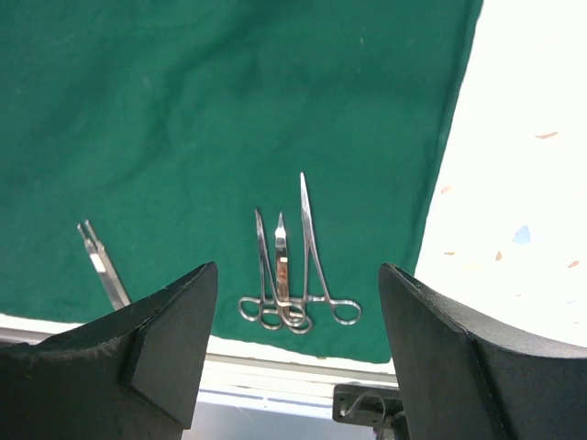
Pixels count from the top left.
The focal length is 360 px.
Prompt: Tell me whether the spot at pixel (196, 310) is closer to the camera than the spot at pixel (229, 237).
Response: yes

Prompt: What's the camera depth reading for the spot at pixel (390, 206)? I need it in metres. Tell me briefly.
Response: The spot at pixel (390, 206) has a depth from the camera of 0.26 meters.

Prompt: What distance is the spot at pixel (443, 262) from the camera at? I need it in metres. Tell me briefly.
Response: The camera sees the spot at pixel (443, 262) at a depth of 0.29 meters.

